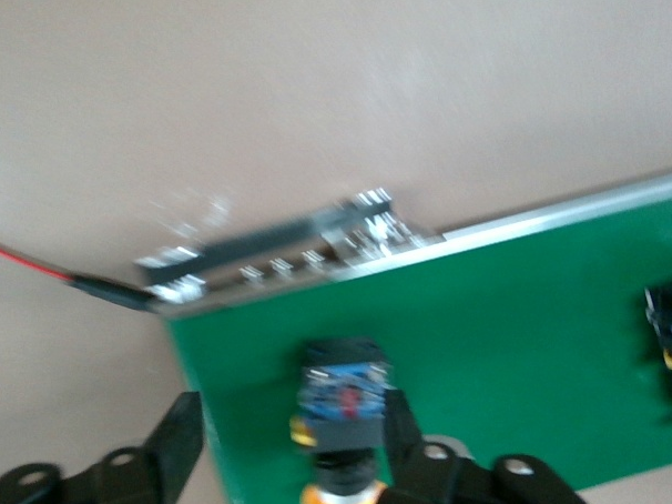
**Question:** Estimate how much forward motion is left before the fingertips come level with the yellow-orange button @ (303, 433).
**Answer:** roughly 1.6 cm

